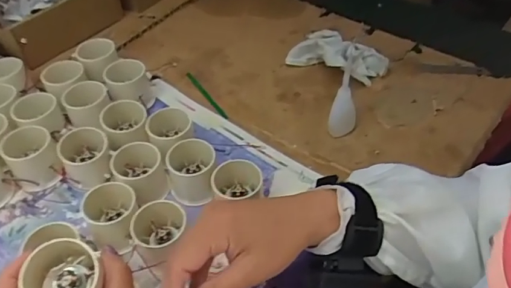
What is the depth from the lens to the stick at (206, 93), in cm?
61.5
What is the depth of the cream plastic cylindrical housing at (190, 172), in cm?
49.6
